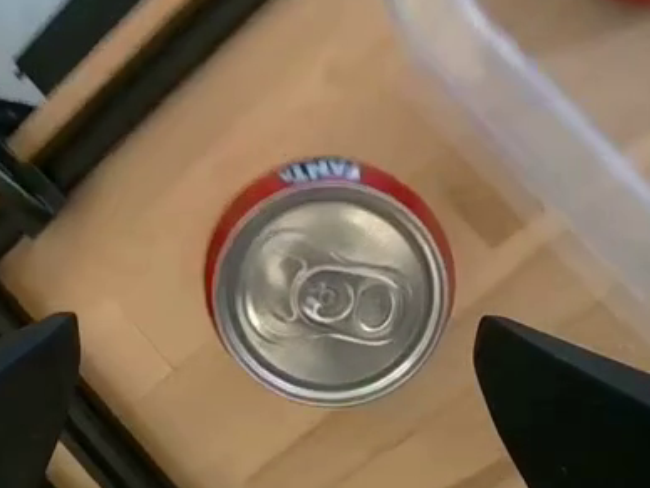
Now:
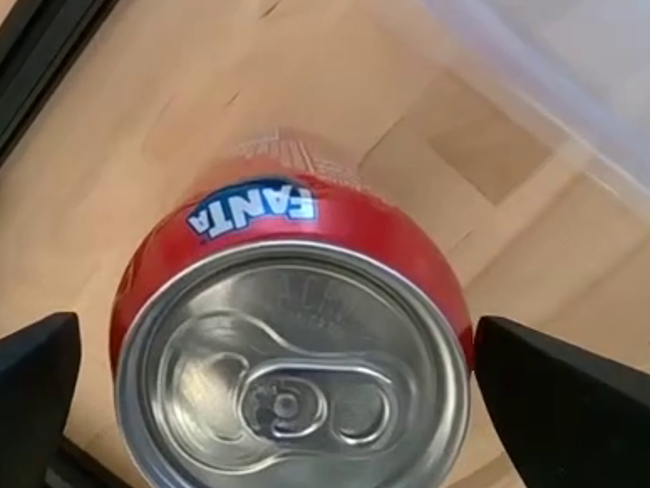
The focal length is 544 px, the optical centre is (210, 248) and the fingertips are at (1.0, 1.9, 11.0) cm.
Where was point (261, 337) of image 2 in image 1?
[314, 249]
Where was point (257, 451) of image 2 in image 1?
[303, 331]
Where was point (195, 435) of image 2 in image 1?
[262, 315]
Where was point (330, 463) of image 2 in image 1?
[352, 346]
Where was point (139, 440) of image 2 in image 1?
[222, 319]
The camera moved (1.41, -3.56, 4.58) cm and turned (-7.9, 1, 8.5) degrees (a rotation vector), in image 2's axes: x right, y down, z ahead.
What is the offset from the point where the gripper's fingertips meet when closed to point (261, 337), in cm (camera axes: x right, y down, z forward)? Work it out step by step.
Match in image 1: (314, 249)
Lens distortion: small
With the camera's turn undone = (314, 249) rotated by (7.9, -1, -8.5) degrees = (299, 159)
Shift in y = 159 - 337 = -178 px
Pixels from centre = 159 - 248 = -89 px
Depth = (focal length · move down - pixels from centre · move ahead) / shift = (544 · (-3.56) - (-89) · 4.58) / (-178) = (-1936.64 - (-407.62)) / (-178) = -1529.02 / (-178) = 8.6 cm
Right of the camera = (x - centre x) · depth / focal length = (261 - 210) · 8.6 / 544 = 0.8 cm
Down from the camera = (y - centre y) · depth / focal length = (337 - 248) · 8.6 / 544 = 1.4 cm
From the fingertips = (right, down, depth) - fingertips = (0.8, 1.4, 8.6) - (1.0, 1.9, 11.0) = (-0.2, -0.5, -2.4) cm
Between the fingers? maybe
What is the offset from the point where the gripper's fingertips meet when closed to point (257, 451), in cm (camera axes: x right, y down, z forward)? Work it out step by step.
Match in image 1: (303, 331)
Lens distortion: small
With the camera's turn undone = (303, 331) rotated by (7.9, -1, -8.5) degrees = (298, 242)
Shift in y = 242 - 451 = -209 px
Pixels from centre = 242 - 248 = -6 px
Depth = (focal length · move down - pixels from centre · move ahead) / shift = (544 · (-3.56) - (-6) · 4.58) / (-209) = (-1936.64 - (-27.48)) / (-209) = -1909.16 / (-209) = 9.1 cm
Right of the camera = (x - centre x) · depth / focal length = (257 - 210) · 9.1 / 544 = 0.8 cm
Down from the camera = (y - centre y) · depth / focal length = (451 - 248) · 9.1 / 544 = 3.4 cm
From the fingertips = (right, down, depth) - fingertips = (0.8, 3.4, 9.1) - (1.0, 1.9, 11.0) = (-0.2, 1.5, -1.9) cm
Between the fingers? yes
